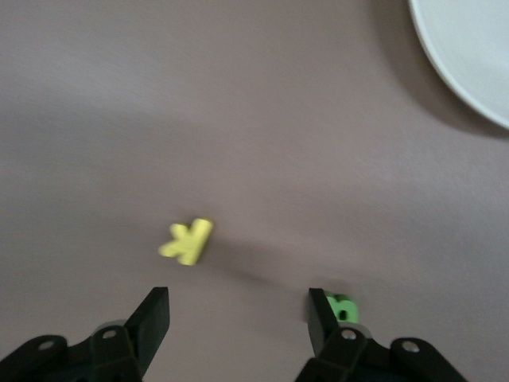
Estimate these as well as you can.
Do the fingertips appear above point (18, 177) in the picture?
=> No.
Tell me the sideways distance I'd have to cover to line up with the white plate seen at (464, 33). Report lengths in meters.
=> 0.130 meters to the right, more or less.
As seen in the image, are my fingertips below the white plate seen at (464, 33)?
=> Yes.
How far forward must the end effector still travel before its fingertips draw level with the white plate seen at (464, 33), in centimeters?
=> Around 2.6 centimeters to go.
